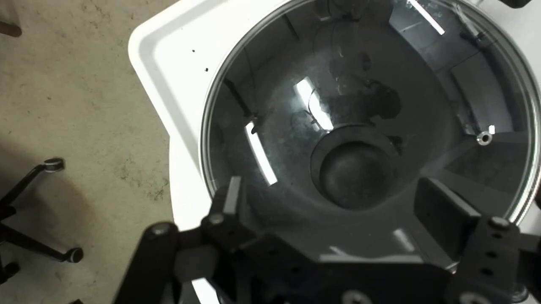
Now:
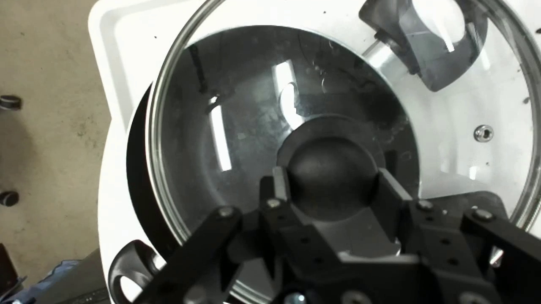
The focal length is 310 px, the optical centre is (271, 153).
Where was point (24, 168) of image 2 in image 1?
[81, 222]
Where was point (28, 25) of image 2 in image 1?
[52, 88]
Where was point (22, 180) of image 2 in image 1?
[82, 235]
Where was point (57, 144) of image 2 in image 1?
[105, 192]
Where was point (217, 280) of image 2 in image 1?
on the gripper
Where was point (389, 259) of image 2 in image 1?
on the gripper
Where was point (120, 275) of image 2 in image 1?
hidden
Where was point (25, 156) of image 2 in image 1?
[79, 211]
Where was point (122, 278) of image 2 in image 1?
hidden
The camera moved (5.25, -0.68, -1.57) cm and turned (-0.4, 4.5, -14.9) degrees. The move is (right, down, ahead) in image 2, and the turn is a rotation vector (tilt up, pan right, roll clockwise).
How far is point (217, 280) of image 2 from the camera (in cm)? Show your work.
In image 1: it moves with the camera, so can't triangulate
Estimated depth ≈ 9.9 cm
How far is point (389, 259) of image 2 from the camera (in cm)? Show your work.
In image 1: it moves with the camera, so can't triangulate
Estimated depth ≈ 9.9 cm
